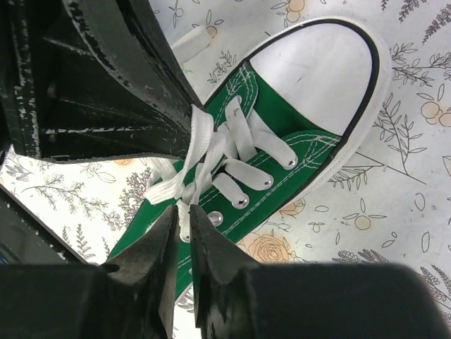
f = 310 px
Measured against the claw, the shoe lies right.
The along-axis distance from the fingertips to the shoe works out to two inches.
